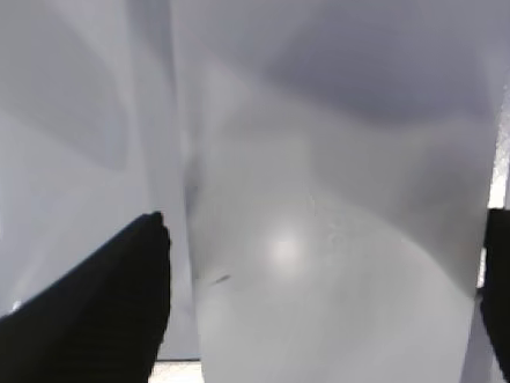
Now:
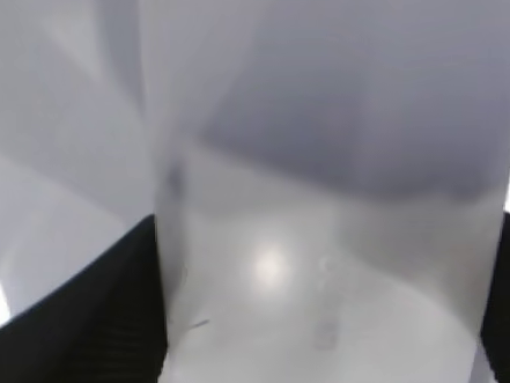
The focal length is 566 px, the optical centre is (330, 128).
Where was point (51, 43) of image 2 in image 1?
[84, 30]
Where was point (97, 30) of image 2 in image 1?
[125, 18]
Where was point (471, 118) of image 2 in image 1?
[456, 83]
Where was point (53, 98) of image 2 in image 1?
[84, 81]
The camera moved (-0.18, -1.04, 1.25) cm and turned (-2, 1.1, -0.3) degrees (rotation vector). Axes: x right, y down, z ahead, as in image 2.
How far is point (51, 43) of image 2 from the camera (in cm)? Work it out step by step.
Same point in image 1: (84, 30)
Lens distortion: small
Corrected for the turn = (84, 30) rotated by (2, -1.1, 0.3) degrees = (70, 7)
Parallax in y = 7 - 43 = -36 px
Pixels from centre = 7 - 128 = -121 px
Depth = (focal length * move down - pixels from centre * move ahead) / parallax = (566 * (-1.04) - (-121) * 1.25) / (-36) = (-588.64 - (-151.25)) / (-36) = -437.39 / (-36) = 12.1 cm
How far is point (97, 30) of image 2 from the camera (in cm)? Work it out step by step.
Same point in image 1: (125, 18)
Lens distortion: small
Corrected for the turn = (125, 18) rotated by (2, -1.1, 0.3) degrees = (112, -5)
Parallax in y = -5 - 30 = -35 px
Pixels from centre = -5 - 128 = -133 px
Depth = (focal length * move down - pixels from centre * move ahead) / parallax = (566 * (-1.04) - (-133) * 1.25) / (-35) = (-588.64 - (-166.25)) / (-35) = -422.39 / (-35) = 12.1 cm
